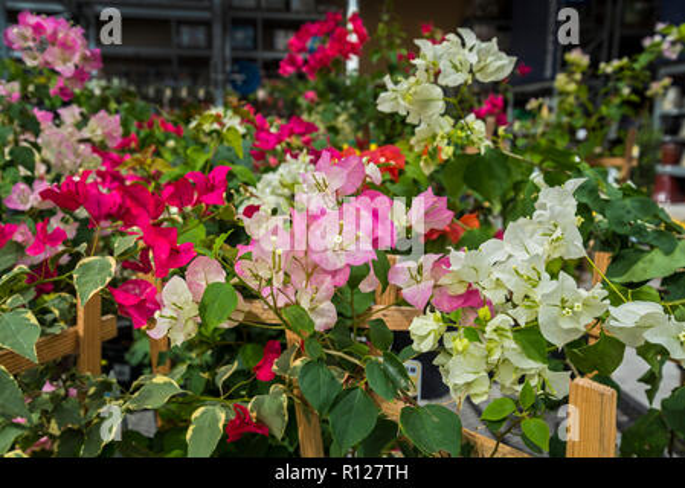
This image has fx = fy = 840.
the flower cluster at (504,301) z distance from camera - 671 millimetres
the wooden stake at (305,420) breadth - 21 millimetres
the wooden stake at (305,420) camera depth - 852 millimetres
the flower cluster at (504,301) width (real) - 137 millimetres
